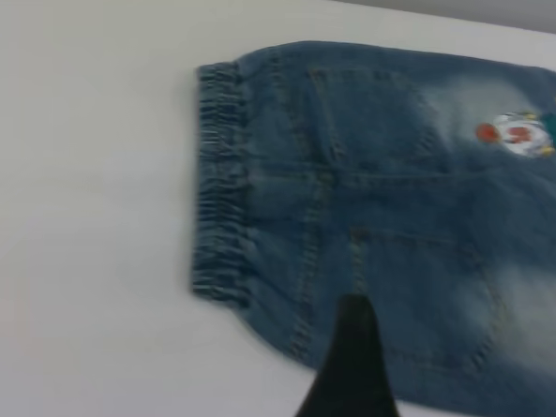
| lens-to-spot at (115,226) distance | 40cm |
| range to the spot at (246,184) | 43cm |
| the spot at (332,84) depth from viewpoint | 50cm |
| the spot at (335,193) ↔ the spot at (246,184) distance | 7cm |
| the spot at (115,379) distance to camera | 35cm |
| the spot at (458,229) distance from viewpoint | 46cm |
